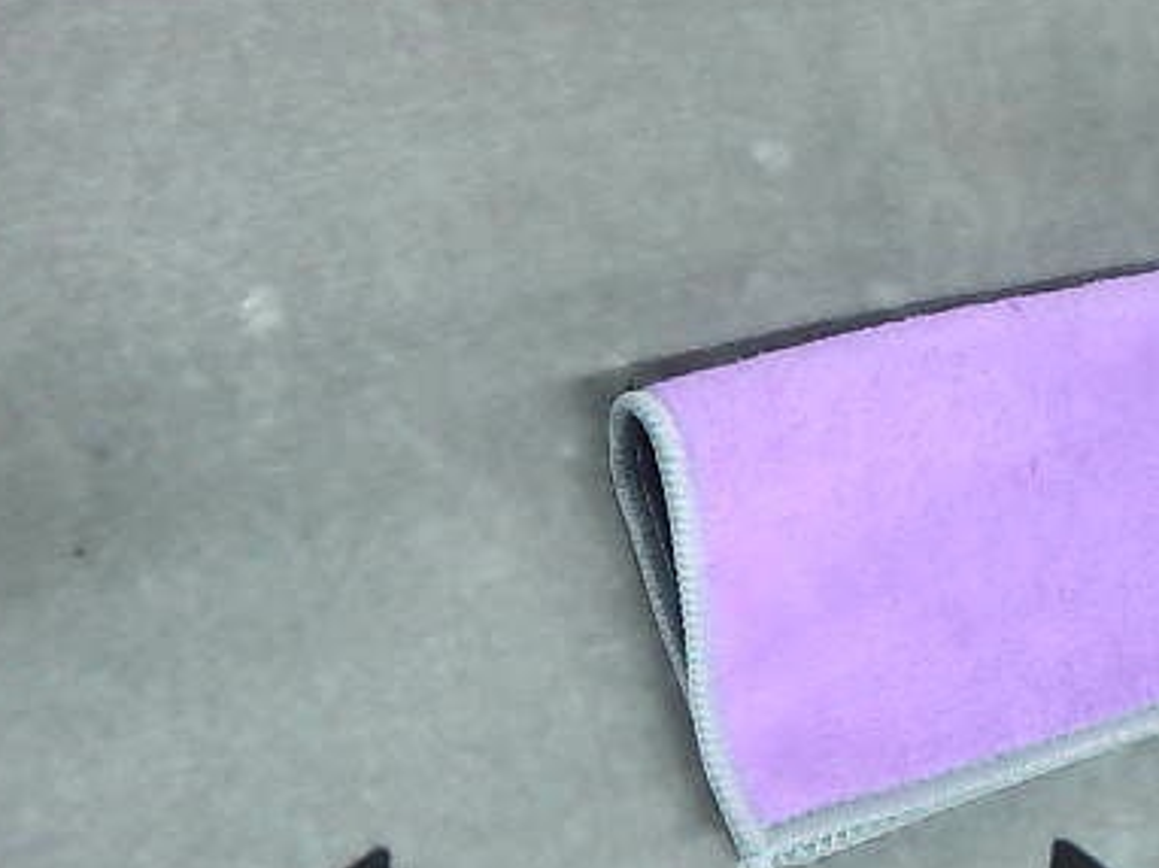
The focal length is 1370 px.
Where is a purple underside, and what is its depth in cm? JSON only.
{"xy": [999, 526], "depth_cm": 33.2}
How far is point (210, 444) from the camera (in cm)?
28.5
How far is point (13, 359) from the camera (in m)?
0.274
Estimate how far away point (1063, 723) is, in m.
0.332
